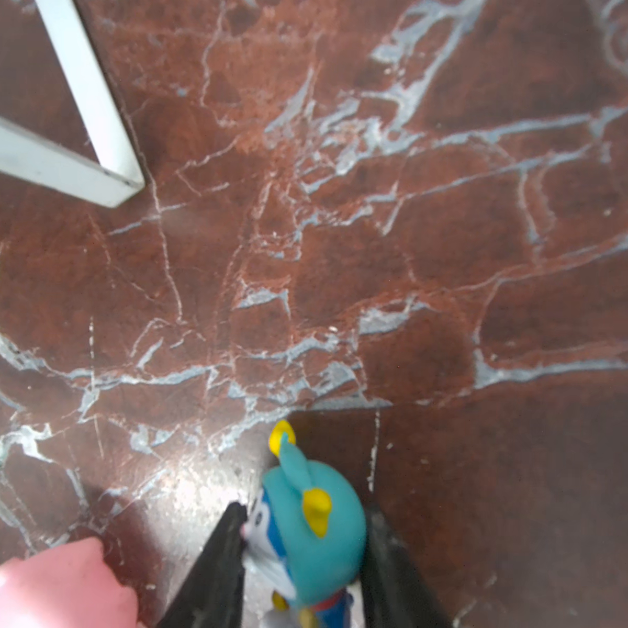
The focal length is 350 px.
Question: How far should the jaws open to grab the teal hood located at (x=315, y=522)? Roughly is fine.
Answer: 2 centimetres

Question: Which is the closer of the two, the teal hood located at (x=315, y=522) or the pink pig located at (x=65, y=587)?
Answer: The teal hood

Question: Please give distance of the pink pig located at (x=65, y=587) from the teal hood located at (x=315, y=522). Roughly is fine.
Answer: 8 centimetres

